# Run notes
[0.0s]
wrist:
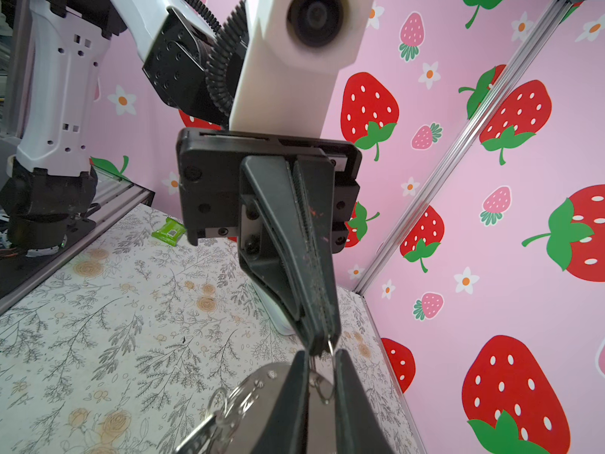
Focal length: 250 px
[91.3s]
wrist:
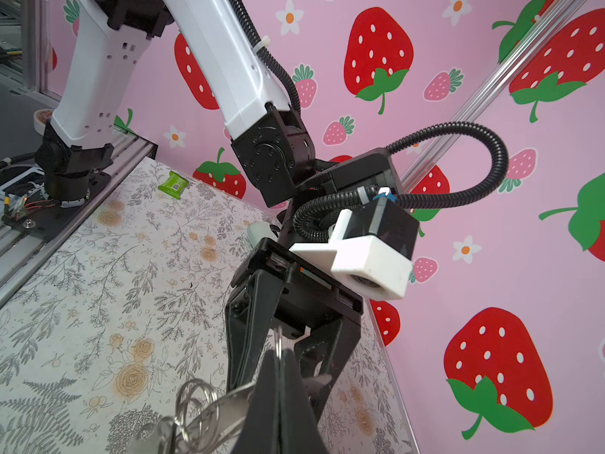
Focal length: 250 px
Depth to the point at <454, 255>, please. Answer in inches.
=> 25.3 inches
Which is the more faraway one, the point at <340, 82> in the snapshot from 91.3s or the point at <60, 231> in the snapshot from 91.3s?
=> The point at <340, 82> in the snapshot from 91.3s
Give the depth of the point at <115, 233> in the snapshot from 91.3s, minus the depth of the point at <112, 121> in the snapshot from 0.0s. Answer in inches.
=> -8.4 inches
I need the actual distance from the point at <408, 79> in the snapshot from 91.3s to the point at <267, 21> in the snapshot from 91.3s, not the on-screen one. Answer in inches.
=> 15.0 inches
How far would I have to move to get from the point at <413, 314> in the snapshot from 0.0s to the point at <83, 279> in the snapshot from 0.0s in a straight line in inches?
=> 28.6 inches
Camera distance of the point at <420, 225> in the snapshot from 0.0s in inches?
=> 31.0 inches
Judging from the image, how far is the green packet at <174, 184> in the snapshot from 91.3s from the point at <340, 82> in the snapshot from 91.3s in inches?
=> 19.6 inches
